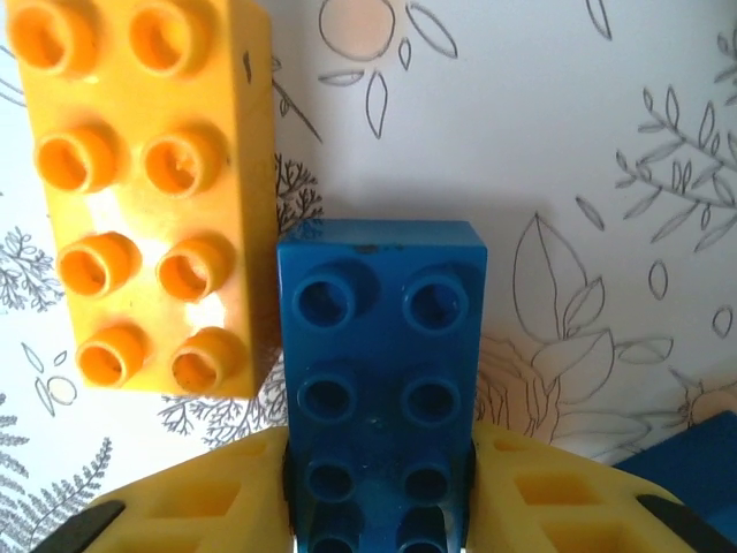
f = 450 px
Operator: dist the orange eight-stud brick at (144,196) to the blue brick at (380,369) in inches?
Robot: 2 inches
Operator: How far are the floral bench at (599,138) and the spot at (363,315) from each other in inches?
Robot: 2 inches
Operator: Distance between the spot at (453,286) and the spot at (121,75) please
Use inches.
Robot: 2 inches
